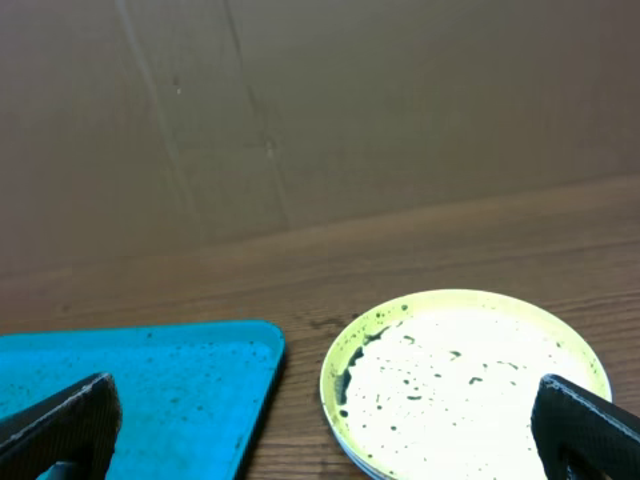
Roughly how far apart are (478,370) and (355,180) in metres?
0.337

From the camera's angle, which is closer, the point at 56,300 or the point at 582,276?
the point at 582,276

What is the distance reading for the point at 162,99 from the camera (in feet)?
1.908

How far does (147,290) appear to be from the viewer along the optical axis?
584mm

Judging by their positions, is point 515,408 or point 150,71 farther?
point 150,71

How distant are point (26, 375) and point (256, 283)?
10.32 inches

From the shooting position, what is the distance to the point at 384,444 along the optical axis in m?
0.273

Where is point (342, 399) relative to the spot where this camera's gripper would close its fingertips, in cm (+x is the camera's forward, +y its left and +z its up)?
(21.8, -1.5, -8.1)

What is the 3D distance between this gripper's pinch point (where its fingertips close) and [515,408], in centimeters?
23.3

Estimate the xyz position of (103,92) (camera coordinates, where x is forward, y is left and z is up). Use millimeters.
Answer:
(589, 296, 201)

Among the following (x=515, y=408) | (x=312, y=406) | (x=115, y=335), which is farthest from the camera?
(x=115, y=335)

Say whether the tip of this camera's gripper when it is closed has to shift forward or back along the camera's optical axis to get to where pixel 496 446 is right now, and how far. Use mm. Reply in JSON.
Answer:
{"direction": "forward", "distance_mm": 161}

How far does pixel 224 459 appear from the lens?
11.98 inches

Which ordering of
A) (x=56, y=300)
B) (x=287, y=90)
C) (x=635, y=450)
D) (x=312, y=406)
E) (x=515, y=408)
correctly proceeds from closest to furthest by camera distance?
(x=635, y=450) → (x=515, y=408) → (x=312, y=406) → (x=287, y=90) → (x=56, y=300)

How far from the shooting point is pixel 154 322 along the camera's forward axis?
504 mm

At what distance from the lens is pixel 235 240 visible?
0.662 metres

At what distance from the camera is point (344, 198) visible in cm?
60.5

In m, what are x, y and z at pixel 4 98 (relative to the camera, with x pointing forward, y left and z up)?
(0.613, 0.449, 0.202)

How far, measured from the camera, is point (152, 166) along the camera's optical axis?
628mm

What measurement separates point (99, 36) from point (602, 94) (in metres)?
0.624

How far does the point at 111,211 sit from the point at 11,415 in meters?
0.341

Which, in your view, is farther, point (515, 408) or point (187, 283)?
point (187, 283)

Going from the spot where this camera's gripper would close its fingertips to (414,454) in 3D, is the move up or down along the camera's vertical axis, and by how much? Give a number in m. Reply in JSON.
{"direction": "down", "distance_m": 0.096}

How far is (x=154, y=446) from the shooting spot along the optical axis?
0.330m

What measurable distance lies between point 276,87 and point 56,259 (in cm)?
48.5

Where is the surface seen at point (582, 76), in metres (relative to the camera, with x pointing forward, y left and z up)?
(0.493, -0.304, 0.189)
